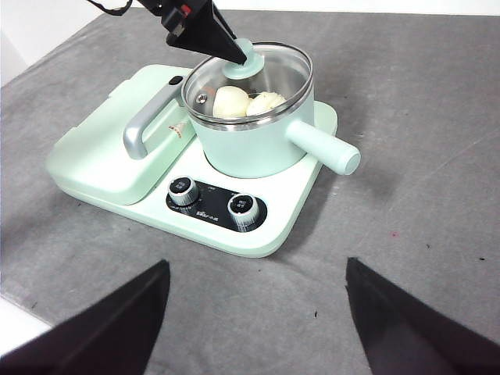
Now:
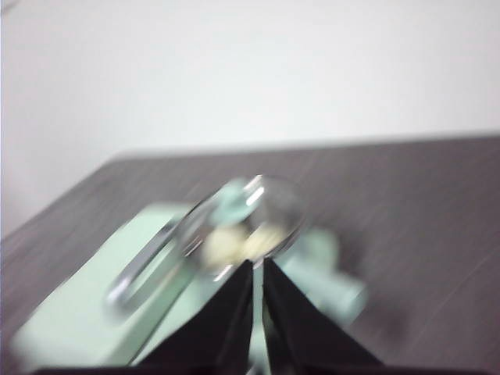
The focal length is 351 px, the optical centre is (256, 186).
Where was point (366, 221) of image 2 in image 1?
[373, 95]
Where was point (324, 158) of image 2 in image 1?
[340, 25]
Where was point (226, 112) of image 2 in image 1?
out of view
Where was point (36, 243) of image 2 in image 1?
[39, 92]
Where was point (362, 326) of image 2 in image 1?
[351, 188]
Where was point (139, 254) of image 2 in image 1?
[147, 104]
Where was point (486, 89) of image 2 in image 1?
out of view
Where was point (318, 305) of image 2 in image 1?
[316, 162]
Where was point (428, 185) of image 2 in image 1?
[443, 63]
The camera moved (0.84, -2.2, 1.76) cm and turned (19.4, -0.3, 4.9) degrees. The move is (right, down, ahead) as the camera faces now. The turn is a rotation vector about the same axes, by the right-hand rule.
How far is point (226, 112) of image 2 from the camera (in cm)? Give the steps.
Same point in image 1: out of view, so can't triangulate
Estimated depth ≈ 90.7 cm
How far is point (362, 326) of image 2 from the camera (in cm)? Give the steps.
Same point in image 1: (351, 188)
Lens distortion: small
With the camera's turn undone = (351, 188) rotated by (-19.4, 0.3, -4.9) degrees = (364, 303)
Disparity in y = 303 - 326 = -23 px
Pixels from centre = 303 - 186 = 117 px
Depth = (focal length × move down - pixels from centre × move ahead) / disparity = (351 × (-2.2) - 117 × 1.76) / (-23) = (-772.2 - 205.92) / (-23) = -978.12 / (-23) = 42.5 cm
